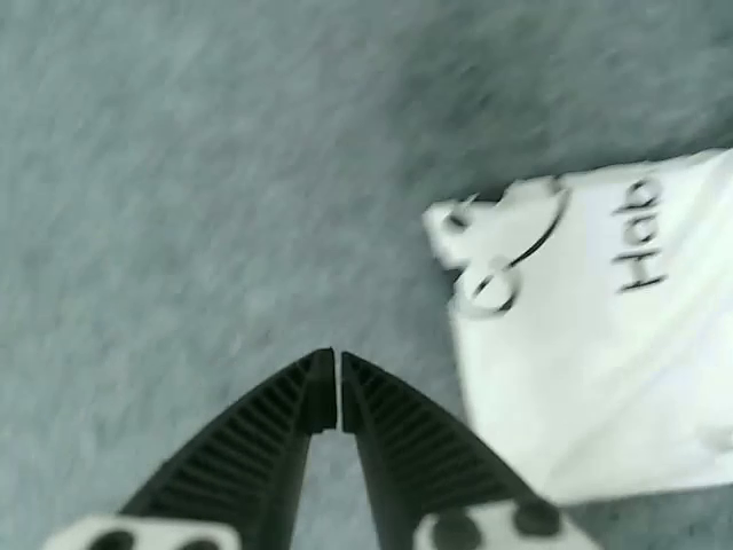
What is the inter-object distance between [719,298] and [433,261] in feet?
0.445

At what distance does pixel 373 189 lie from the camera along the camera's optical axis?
259 mm

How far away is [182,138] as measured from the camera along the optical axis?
0.878ft

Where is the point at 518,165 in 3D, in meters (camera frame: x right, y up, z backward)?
(0.075, 0.054, -0.252)

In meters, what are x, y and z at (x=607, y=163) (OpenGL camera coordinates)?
(0.116, 0.054, -0.248)

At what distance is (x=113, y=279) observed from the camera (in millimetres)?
274

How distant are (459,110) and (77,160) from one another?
20.0 centimetres

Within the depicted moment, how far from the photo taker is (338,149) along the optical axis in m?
0.260

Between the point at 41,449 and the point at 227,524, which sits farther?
the point at 41,449

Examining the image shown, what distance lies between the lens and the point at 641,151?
246 millimetres

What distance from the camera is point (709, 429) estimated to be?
0.816ft

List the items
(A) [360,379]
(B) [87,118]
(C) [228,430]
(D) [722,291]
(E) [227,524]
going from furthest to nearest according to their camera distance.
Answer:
(B) [87,118] > (D) [722,291] > (A) [360,379] > (C) [228,430] > (E) [227,524]

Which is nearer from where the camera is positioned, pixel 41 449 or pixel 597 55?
pixel 597 55

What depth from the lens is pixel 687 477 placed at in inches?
9.87

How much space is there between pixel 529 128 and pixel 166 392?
228 mm

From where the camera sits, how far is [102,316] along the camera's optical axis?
27.5 cm

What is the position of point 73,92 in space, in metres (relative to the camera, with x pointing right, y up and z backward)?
(-0.153, 0.096, -0.272)

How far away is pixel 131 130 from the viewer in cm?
27.0

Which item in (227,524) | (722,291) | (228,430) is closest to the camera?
(227,524)

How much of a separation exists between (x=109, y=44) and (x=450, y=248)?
20.5 centimetres

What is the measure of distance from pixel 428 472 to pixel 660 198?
0.705 feet

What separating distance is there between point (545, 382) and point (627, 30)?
0.172m

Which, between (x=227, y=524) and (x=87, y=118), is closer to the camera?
(x=227, y=524)
